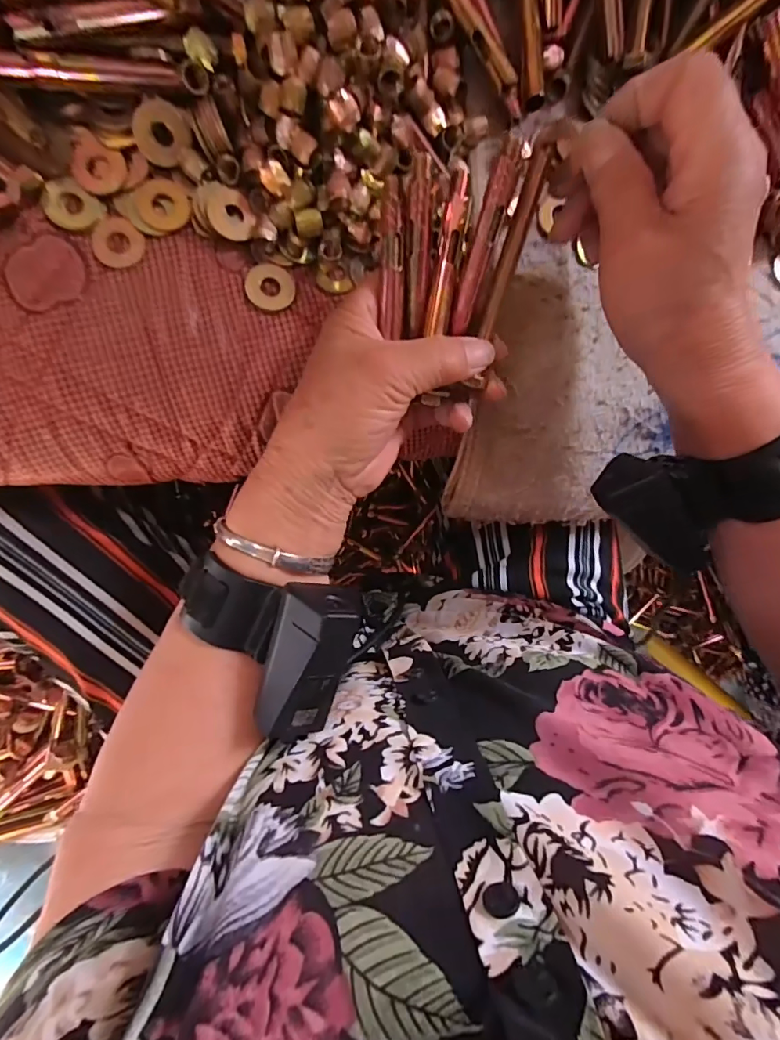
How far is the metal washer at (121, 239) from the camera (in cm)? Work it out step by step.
Edges: (90, 242), (146, 242)
Actual size ≈ 2.7 cm
Size in pixels = 146 - 90 = 56 px
Focal length ≈ 470 px
Depth = focal length · actual size / size in pixels = 470 · 2.7 / 56 = 22.7 cm
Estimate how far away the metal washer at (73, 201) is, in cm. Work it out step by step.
Edges: (45, 185), (96, 224)
Actual size ≈ 3.1 cm
Size in pixels = √((96 - 45)² + (224 - 185)²) = 64 px
Depth = focal length · actual size / size in pixels = 470 · 3.1 / 64 = 22.8 cm
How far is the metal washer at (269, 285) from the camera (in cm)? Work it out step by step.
Edges: (243, 288), (296, 288)
Actual size ≈ 2.7 cm
Size in pixels = 296 - 243 = 53 px
Depth = focal length · actual size / size in pixels = 470 · 2.7 / 53 = 23.9 cm
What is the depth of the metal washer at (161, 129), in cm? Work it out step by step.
Edges: (161, 99), (161, 168)
Actual size ≈ 3.3 cm
Size in pixels = 168 - 99 = 69 px
Depth = focal length · actual size / size in pixels = 470 · 3.3 / 69 = 22.5 cm
